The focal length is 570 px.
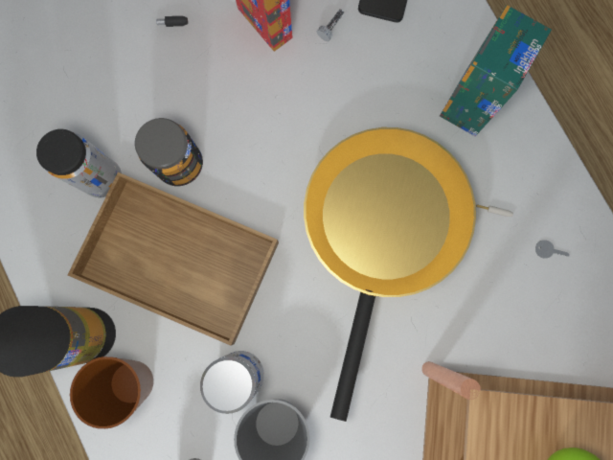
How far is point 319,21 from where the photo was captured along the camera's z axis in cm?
87.3

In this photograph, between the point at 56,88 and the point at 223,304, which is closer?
the point at 223,304

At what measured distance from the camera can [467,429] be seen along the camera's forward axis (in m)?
0.575

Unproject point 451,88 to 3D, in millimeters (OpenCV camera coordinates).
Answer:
(221, -215, 854)

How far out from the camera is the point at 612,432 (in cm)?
57.2

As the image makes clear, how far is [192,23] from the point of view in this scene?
875 millimetres

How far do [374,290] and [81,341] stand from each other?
0.374m

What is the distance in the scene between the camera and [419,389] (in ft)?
2.593

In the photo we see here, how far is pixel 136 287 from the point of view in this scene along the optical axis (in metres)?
0.814

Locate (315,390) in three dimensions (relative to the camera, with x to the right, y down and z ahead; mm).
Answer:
(13, 224, 793)

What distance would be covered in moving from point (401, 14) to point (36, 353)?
678 millimetres

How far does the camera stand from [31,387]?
147.6 centimetres

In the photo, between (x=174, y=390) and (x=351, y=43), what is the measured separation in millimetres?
571

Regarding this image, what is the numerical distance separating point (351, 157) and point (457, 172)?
0.153 metres

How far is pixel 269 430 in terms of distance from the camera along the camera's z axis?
0.782 meters

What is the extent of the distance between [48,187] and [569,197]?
0.765 m

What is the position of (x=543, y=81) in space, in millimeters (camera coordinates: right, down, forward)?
(669, -417, 1576)

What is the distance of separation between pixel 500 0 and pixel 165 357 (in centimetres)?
139.0

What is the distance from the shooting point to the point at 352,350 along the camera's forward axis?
742 millimetres
